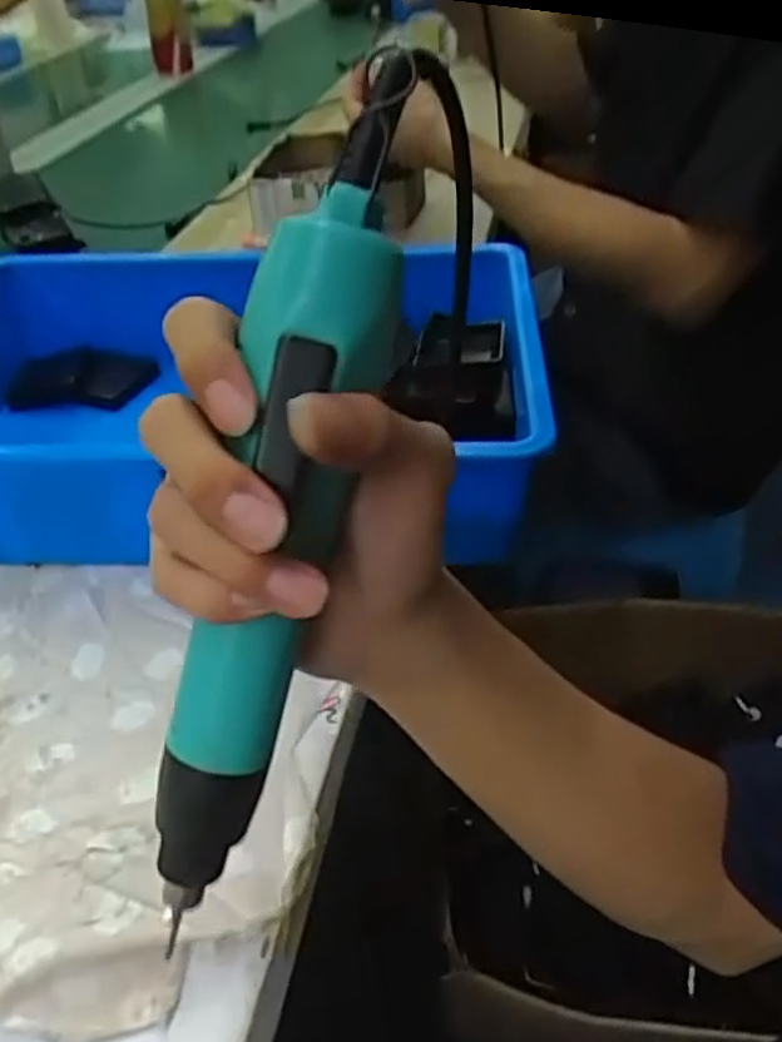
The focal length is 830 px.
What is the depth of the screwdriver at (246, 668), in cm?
22.7
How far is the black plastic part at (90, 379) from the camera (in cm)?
63.8
